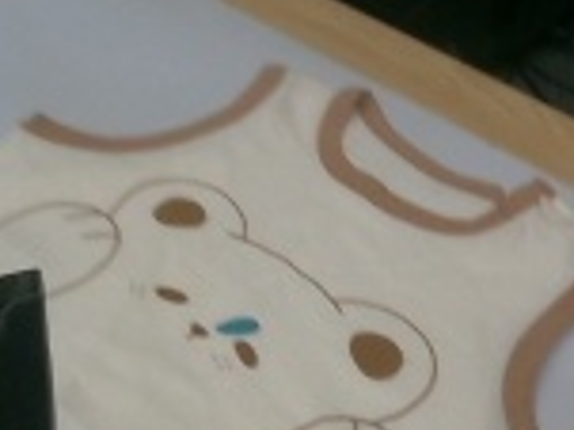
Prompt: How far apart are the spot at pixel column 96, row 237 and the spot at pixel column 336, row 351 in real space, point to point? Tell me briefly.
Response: roughly 113 mm

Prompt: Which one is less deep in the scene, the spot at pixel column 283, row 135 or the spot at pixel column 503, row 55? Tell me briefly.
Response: The spot at pixel column 283, row 135, it seems.

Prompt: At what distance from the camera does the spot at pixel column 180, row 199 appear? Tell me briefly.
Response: Around 373 mm.

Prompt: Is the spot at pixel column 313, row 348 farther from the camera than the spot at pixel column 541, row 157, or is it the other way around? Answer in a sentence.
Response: The spot at pixel column 541, row 157 is further.

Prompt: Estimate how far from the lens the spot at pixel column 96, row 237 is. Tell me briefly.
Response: 348 mm or so.

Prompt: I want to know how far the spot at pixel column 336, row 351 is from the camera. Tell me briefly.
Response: 309 mm or so.

